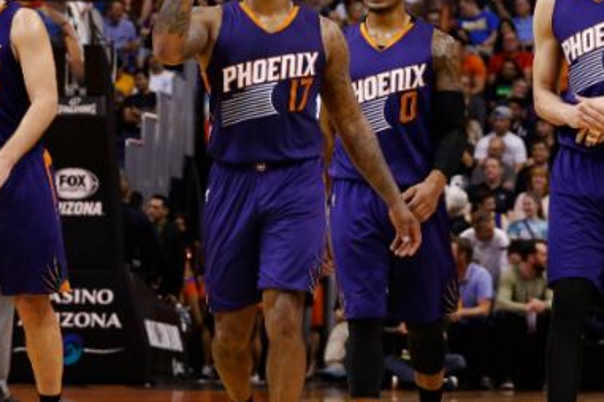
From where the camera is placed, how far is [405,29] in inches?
289

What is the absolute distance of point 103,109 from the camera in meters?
14.0

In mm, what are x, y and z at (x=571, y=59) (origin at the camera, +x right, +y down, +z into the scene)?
(1046, -552, 6993)

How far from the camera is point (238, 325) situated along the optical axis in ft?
22.4

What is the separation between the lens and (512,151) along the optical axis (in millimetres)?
18148

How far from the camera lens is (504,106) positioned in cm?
1880

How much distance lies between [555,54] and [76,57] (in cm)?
383

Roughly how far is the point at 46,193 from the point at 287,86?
141 cm

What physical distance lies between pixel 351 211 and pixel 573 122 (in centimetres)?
97

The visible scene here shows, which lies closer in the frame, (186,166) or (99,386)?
(99,386)

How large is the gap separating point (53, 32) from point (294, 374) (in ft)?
24.0

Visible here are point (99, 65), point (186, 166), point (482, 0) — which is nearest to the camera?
point (99, 65)

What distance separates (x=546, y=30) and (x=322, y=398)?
6.52 m

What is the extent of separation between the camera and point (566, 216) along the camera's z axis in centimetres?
682

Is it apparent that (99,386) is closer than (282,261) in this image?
No

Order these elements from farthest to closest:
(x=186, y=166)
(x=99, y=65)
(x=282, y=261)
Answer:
(x=186, y=166)
(x=99, y=65)
(x=282, y=261)

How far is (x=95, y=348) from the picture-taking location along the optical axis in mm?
14351

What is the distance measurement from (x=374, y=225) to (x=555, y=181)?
0.72m

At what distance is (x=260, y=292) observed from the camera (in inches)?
268

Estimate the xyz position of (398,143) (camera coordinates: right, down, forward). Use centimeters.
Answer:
(39, -24, 728)

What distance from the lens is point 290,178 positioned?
6.74m

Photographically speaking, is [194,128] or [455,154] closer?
[455,154]

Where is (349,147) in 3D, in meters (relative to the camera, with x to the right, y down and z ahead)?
(0.18, -0.20, 6.86)
